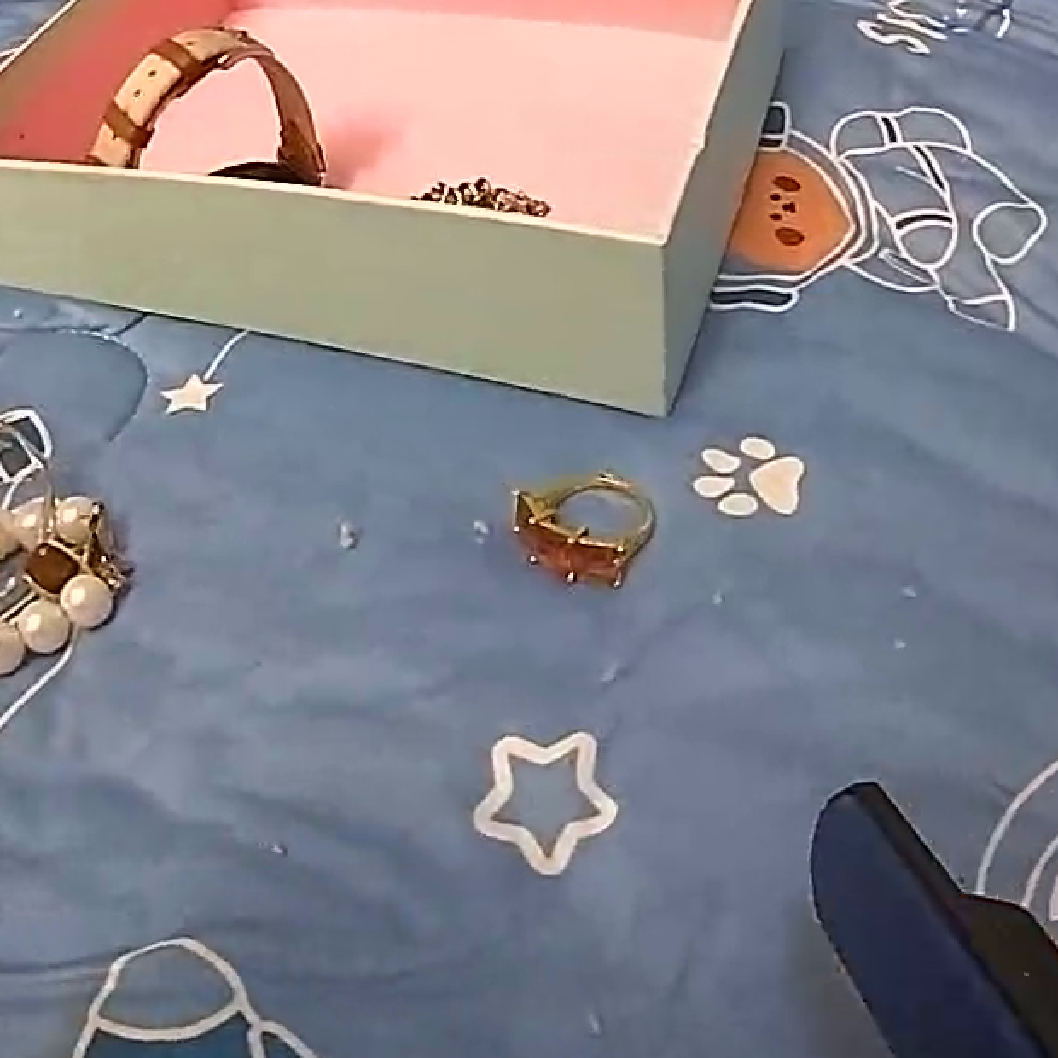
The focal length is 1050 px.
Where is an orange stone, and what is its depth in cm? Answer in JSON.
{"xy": [582, 526], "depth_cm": 18.7}
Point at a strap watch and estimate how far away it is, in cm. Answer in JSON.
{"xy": [226, 111], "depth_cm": 31.3}
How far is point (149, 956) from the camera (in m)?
0.14
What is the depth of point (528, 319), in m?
0.20
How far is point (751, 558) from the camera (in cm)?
17.7
